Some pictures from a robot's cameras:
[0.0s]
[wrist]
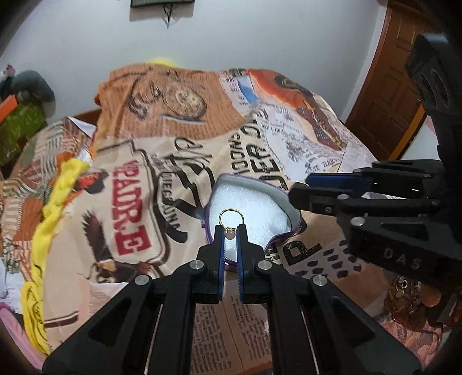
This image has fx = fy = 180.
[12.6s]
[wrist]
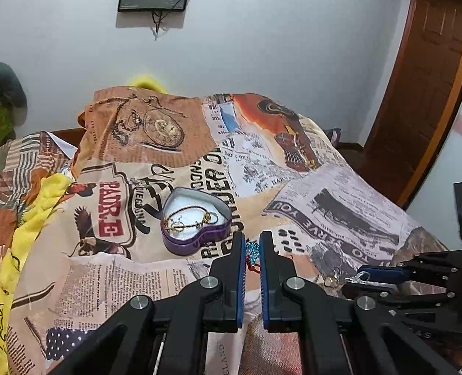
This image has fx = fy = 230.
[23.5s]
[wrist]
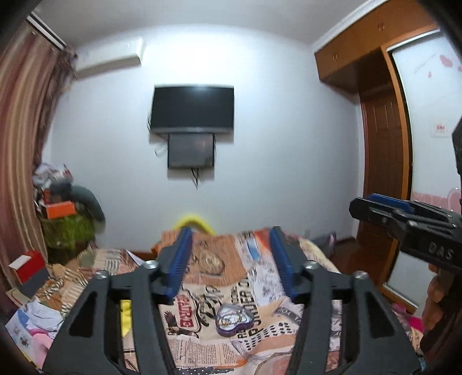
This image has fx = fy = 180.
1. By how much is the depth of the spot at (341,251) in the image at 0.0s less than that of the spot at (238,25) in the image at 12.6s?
1004 mm
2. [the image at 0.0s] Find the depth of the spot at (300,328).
42 mm
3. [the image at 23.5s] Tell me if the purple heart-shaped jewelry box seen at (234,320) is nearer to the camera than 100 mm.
no
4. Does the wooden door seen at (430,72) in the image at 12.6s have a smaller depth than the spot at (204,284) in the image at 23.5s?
no
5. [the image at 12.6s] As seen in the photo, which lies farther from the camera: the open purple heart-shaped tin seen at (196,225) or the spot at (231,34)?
the spot at (231,34)
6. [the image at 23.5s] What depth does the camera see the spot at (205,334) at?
322 mm
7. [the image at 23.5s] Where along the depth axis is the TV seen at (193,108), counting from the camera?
1387 mm
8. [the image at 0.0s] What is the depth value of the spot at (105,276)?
122 mm
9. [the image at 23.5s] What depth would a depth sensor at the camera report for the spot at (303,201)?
1748 mm
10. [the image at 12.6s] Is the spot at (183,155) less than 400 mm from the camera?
no
